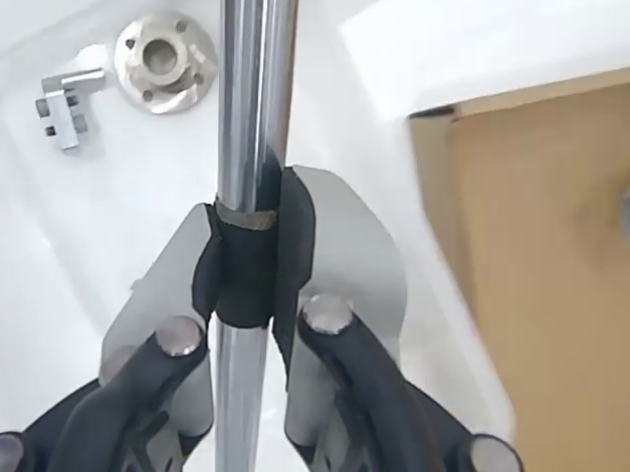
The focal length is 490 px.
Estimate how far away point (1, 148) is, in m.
0.282
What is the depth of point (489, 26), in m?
0.287
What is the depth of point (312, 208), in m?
0.104
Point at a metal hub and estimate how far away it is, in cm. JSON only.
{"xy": [164, 56], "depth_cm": 27.6}
